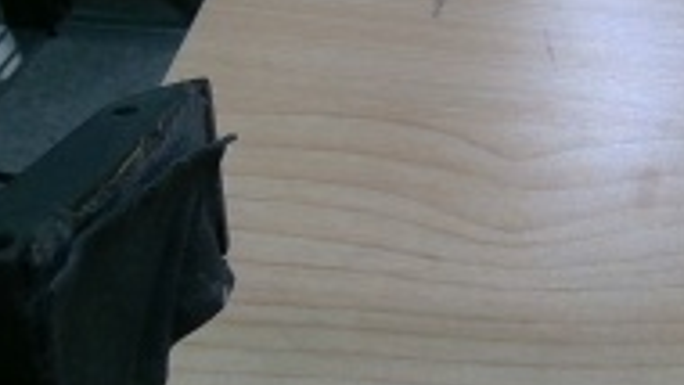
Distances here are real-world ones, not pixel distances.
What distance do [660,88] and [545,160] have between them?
52 mm

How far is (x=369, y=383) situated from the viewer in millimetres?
148

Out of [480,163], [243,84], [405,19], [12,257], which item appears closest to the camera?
[12,257]

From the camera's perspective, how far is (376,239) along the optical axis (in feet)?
0.57

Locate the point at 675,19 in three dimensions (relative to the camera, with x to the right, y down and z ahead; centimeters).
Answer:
(11.0, -5.7, 24.1)

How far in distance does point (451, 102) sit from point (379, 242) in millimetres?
54

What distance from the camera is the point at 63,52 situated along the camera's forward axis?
4.638ft

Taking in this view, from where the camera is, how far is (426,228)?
0.17 m

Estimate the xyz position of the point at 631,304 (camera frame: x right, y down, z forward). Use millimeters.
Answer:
(60, 24, 158)

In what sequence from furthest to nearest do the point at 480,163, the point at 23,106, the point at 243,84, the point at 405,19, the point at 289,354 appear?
the point at 23,106, the point at 405,19, the point at 243,84, the point at 480,163, the point at 289,354

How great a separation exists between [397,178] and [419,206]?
0.036 ft

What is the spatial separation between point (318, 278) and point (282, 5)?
10.9 cm

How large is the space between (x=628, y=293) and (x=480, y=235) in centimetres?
3.4

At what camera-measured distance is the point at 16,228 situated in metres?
0.07

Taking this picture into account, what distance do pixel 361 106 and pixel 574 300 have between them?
0.257 feet

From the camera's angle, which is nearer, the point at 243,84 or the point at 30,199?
the point at 30,199

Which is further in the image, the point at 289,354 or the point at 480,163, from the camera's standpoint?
the point at 480,163

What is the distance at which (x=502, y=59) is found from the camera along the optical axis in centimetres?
22.3

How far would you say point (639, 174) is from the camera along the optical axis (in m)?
0.19

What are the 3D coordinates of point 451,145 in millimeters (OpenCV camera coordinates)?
(28, -12, 196)

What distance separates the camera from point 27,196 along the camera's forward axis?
7.5 cm

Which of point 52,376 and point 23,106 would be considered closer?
point 52,376

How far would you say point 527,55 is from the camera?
22.4cm
